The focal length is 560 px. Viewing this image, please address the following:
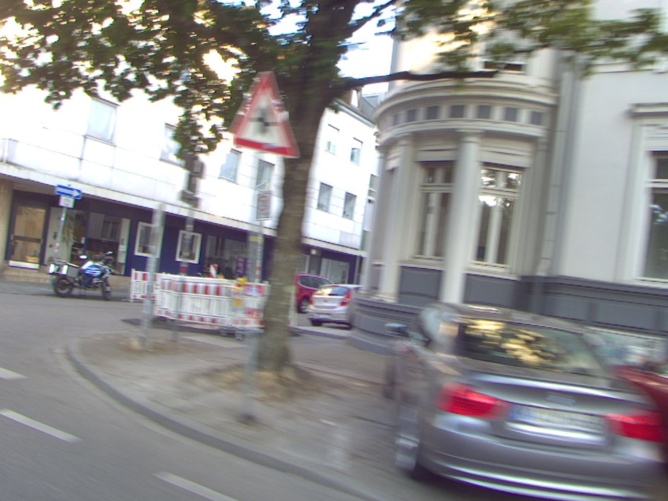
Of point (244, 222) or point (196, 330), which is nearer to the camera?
point (196, 330)

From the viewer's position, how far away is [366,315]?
40.2 ft

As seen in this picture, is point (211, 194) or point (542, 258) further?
point (211, 194)

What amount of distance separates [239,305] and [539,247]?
612 cm

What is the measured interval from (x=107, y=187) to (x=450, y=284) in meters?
15.2

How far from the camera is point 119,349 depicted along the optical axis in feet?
27.7

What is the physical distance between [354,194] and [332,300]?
17.3 m

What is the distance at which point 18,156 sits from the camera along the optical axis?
18671 millimetres

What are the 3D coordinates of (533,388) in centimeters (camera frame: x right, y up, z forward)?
(134, -89, 366)

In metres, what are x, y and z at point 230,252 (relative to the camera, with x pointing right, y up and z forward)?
(-5.33, -0.11, 29.00)

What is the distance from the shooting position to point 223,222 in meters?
23.9

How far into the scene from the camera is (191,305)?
1284cm

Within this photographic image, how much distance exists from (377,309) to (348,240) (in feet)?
73.3

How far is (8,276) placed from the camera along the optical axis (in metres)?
18.7

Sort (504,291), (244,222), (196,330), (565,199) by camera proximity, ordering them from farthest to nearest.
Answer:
(244,222) → (196,330) → (504,291) → (565,199)

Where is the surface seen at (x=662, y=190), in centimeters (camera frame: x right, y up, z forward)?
(571, 100, 963)

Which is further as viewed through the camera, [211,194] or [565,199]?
[211,194]

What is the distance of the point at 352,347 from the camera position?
12108 millimetres

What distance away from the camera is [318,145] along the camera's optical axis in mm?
7118

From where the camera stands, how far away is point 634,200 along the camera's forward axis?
9.45 metres

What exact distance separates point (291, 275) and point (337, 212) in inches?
1029

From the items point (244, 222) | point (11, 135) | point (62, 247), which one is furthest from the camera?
point (244, 222)

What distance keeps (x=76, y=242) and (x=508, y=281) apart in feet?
60.7
